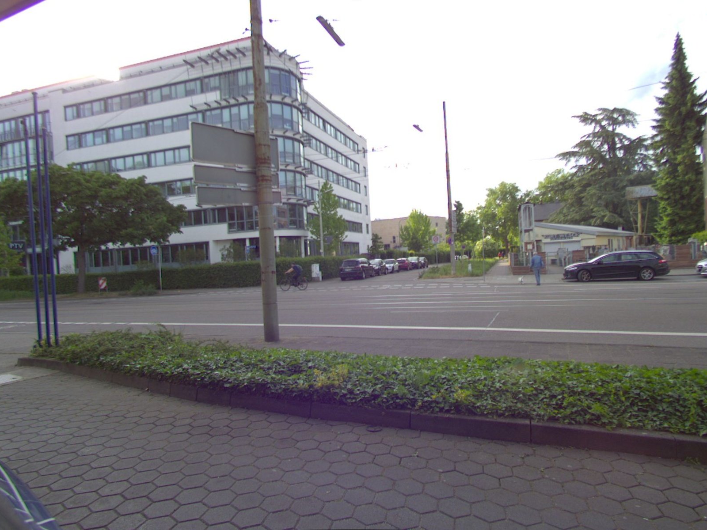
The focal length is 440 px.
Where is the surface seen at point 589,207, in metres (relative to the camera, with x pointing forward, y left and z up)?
(69.68, -37.65, 8.94)

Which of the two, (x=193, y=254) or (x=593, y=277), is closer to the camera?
(x=593, y=277)

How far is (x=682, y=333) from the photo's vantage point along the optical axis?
8503mm

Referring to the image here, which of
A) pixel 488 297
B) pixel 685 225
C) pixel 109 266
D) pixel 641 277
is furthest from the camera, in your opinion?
pixel 109 266

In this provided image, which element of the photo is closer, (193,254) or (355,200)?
(193,254)

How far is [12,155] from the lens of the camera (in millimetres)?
50600

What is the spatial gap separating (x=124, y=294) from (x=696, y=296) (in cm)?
3212

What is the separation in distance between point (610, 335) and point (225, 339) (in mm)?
8398

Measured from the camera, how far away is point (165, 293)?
33031mm

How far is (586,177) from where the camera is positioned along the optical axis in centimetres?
7096

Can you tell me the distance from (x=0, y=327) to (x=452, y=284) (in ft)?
69.7

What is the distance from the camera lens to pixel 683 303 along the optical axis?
12.1 metres

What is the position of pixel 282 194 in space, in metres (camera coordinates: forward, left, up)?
(9.91, 1.60, 1.55)

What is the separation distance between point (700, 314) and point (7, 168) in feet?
209

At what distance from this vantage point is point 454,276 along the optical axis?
30.0 meters

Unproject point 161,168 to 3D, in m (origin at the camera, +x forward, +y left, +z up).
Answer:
(44.46, 19.21, 9.47)

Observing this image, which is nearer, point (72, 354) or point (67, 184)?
point (72, 354)

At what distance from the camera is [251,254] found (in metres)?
38.9

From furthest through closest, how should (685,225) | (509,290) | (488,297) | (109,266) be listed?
1. (109,266)
2. (685,225)
3. (509,290)
4. (488,297)

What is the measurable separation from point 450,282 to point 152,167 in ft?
109

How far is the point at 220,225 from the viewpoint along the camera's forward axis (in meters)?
42.4

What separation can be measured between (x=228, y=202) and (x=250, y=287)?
2402cm

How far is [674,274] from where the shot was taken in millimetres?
23386
